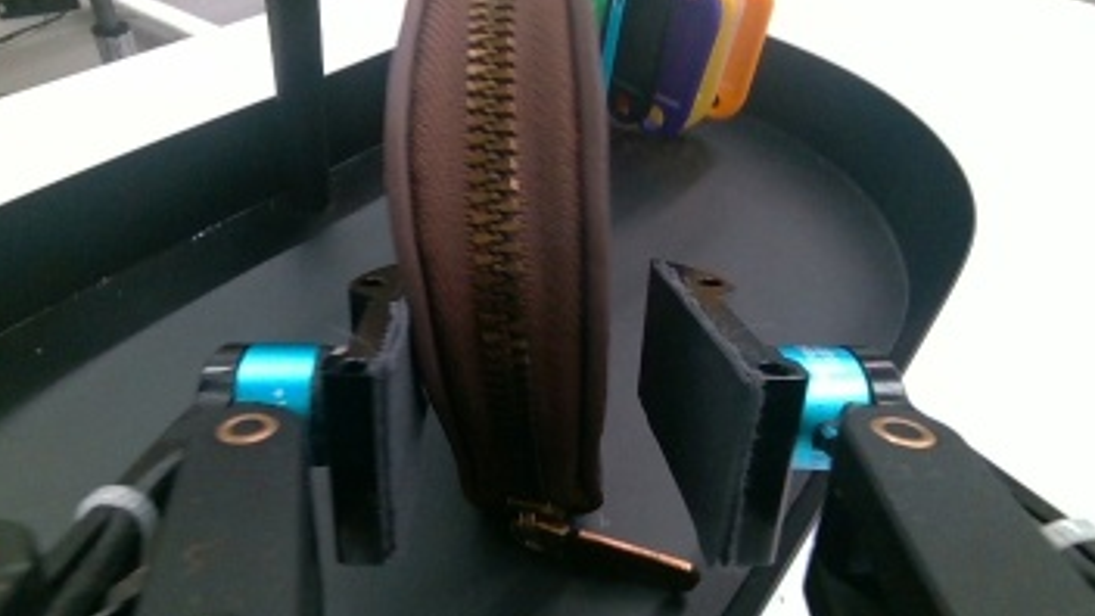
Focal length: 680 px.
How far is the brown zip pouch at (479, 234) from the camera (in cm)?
8.3
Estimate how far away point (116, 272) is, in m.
0.160
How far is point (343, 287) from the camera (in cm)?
17.0
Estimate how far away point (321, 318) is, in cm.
16.3
